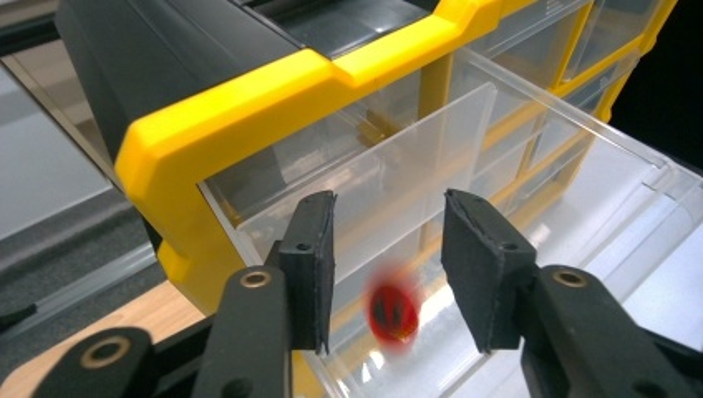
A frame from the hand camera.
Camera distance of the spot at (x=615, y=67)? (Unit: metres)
The camera is 0.302 metres from the spot at (x=615, y=67).
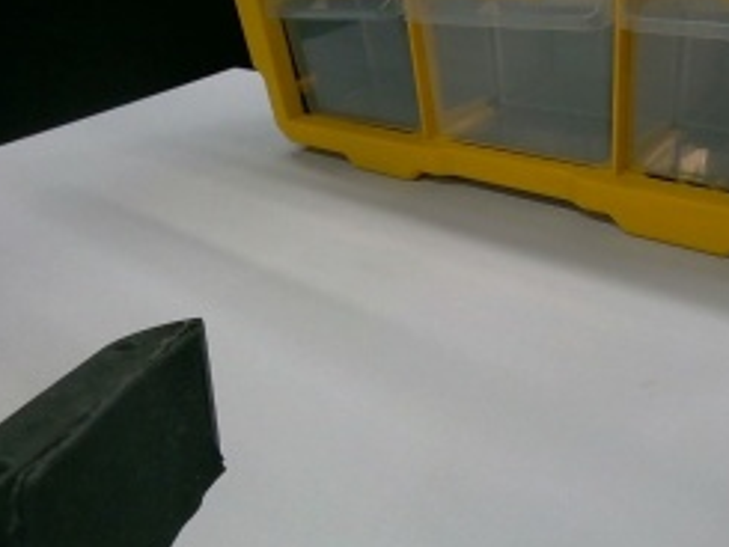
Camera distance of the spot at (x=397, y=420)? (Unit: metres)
The camera is 0.222 metres from the spot at (x=397, y=420).
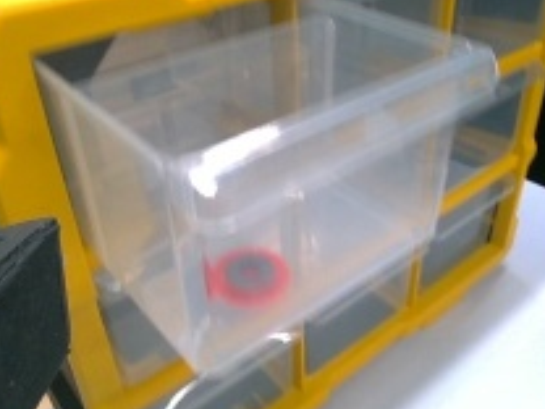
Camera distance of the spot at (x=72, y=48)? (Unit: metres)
The camera is 0.194 metres from the spot at (x=72, y=48).
